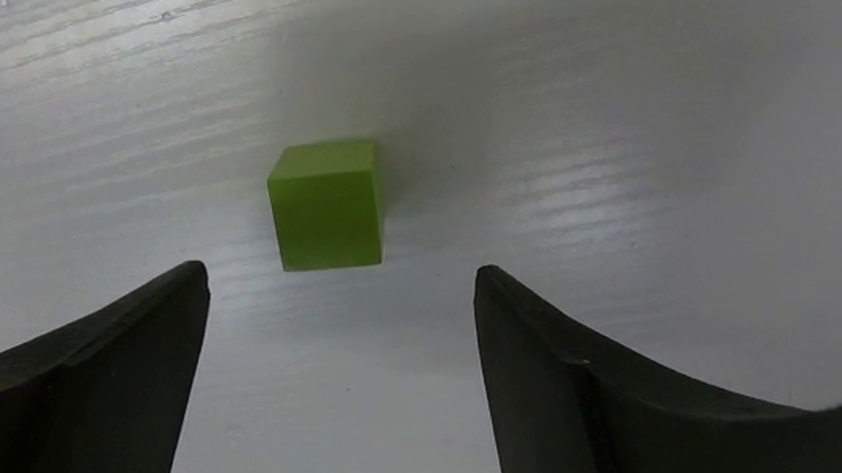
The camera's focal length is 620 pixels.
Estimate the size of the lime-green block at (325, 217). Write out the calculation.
Real size ≈ 3.2 cm
Endpoints: (320, 144), (330, 267)
Size in pixels = √((330 - 320)² + (267 - 144)²) = 123 px
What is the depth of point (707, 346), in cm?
18.0
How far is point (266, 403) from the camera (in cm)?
19.8
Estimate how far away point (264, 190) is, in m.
0.169
